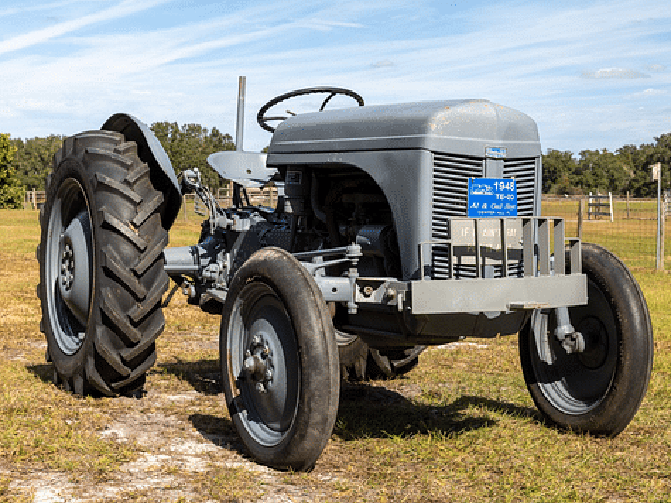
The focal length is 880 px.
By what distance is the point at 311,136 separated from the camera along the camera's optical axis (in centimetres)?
504

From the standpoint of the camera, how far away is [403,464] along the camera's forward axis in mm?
4467

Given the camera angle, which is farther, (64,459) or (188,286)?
(188,286)

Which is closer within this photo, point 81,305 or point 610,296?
point 610,296

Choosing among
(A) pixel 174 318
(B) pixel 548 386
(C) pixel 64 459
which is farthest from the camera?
(A) pixel 174 318

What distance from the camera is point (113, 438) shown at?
4799mm

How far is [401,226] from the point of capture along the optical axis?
4.51 meters

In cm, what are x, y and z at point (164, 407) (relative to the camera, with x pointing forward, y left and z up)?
(559, 109, -99)

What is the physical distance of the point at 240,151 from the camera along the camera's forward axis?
6.72 meters

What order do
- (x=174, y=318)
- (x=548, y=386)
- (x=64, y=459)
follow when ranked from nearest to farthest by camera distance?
(x=64, y=459)
(x=548, y=386)
(x=174, y=318)

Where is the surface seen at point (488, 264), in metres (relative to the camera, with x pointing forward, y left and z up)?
(4.36, -0.76, -0.07)

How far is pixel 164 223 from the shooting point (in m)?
6.24

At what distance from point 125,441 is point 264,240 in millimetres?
1819

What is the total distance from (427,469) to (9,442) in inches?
84.6

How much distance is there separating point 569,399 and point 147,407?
2.62 m

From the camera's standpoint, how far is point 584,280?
4498mm

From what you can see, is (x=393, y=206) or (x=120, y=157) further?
(x=120, y=157)

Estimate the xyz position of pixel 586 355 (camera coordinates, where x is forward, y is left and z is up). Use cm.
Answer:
(517, -149, -61)

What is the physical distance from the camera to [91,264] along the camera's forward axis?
597 cm

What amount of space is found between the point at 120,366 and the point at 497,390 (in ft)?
8.71

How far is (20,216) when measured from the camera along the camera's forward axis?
38.0 meters

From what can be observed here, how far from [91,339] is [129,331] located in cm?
36

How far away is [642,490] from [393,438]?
1.39m
